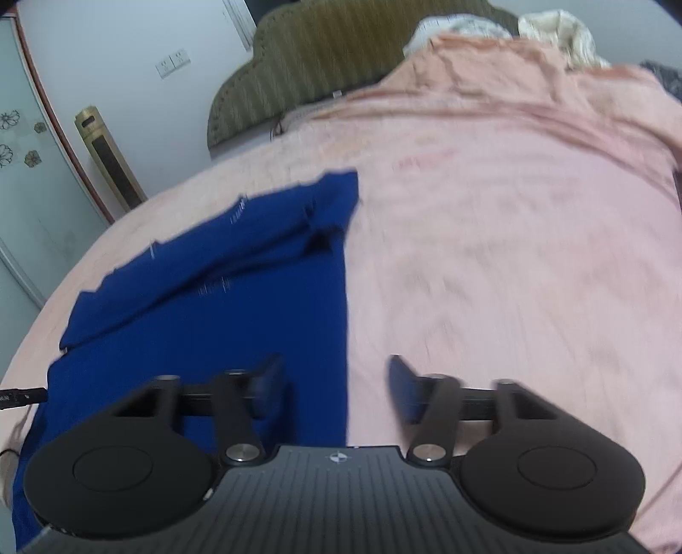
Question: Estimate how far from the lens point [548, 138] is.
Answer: about 28.4 cm

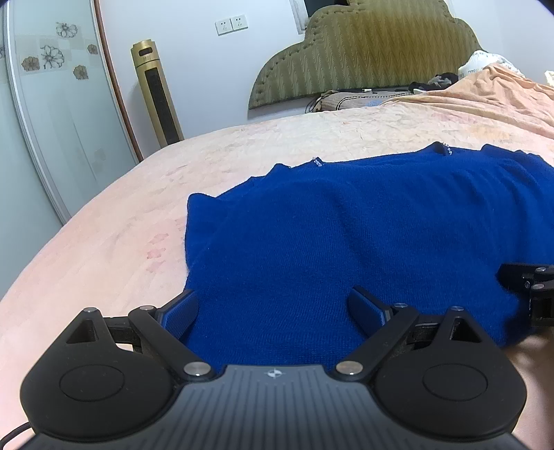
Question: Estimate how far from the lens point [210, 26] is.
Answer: about 106.5 cm

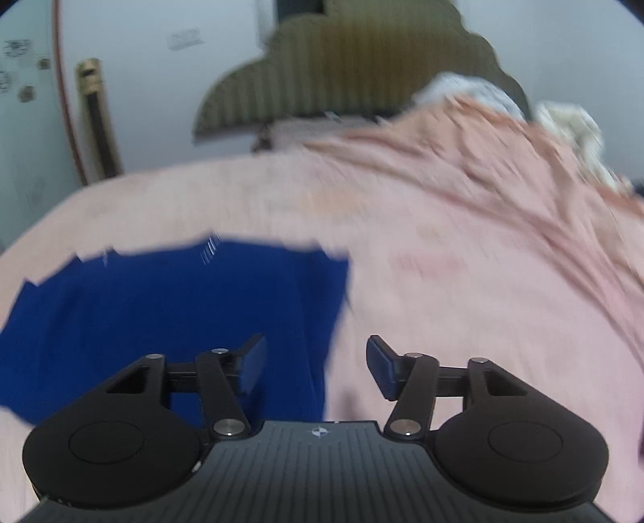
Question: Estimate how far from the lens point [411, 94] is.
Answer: about 137.2 cm

